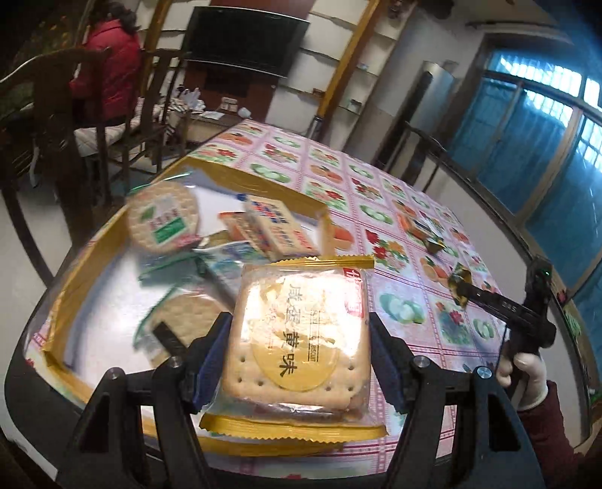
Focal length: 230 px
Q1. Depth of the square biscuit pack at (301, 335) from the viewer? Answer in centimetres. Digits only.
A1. 9.8

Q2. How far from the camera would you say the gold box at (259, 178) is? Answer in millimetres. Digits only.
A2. 316

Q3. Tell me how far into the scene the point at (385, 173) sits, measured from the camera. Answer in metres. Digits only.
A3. 0.740

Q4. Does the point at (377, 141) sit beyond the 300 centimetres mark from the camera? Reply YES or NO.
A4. NO.

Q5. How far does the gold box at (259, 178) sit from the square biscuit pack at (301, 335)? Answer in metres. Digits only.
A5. 0.267

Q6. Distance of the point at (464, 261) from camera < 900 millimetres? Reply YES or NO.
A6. YES.

